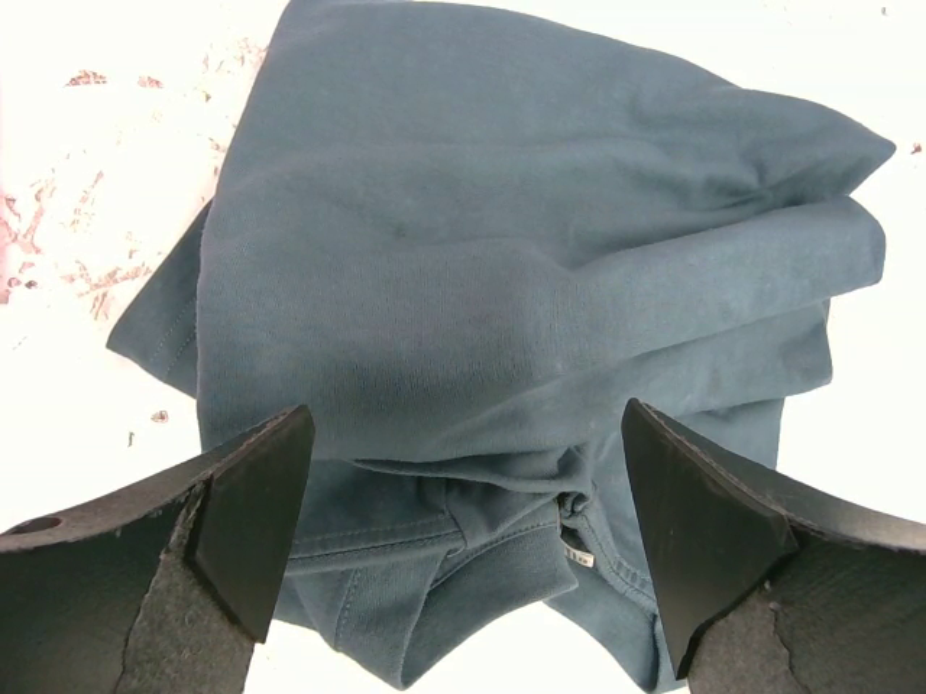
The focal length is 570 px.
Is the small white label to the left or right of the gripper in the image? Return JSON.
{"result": "right"}
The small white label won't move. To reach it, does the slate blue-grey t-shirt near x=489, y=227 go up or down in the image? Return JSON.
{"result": "down"}
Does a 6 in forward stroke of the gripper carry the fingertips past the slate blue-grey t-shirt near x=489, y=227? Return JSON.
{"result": true}
